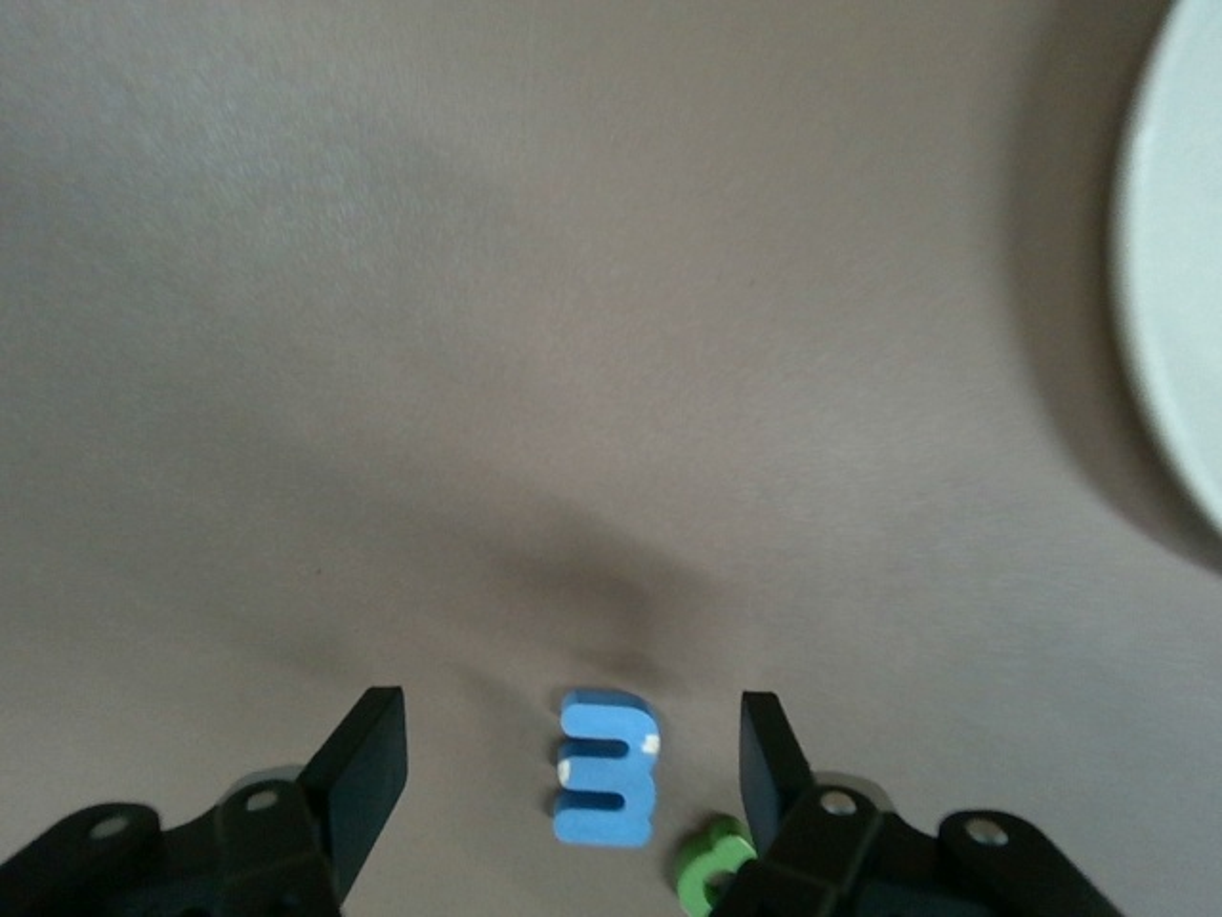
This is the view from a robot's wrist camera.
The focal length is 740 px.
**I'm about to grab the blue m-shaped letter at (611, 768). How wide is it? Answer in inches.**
Just about 0.9in.

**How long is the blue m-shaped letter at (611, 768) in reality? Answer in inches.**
Estimated 1.5in.

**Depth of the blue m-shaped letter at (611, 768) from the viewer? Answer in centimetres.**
It's roughly 17.6cm from the lens.

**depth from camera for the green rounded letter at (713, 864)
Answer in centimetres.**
Close to 18.1cm.

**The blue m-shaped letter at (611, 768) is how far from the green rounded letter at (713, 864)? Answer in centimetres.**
Approximately 3.6cm.

